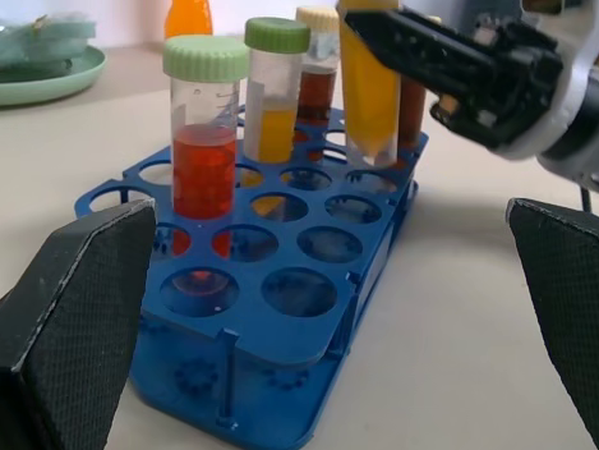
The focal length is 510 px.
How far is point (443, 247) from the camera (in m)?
0.30
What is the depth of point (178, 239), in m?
0.21
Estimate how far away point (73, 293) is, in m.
0.07
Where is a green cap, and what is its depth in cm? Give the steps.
Pixel: (207, 59)
Edges: (164, 58), (248, 58)
Size in the image = 248 − 164 = 84 px
Actual size ≈ 3.2 cm
Distance = focal length × actual size / size in the image = 510 × 3.2 / 84 = 19.4 cm
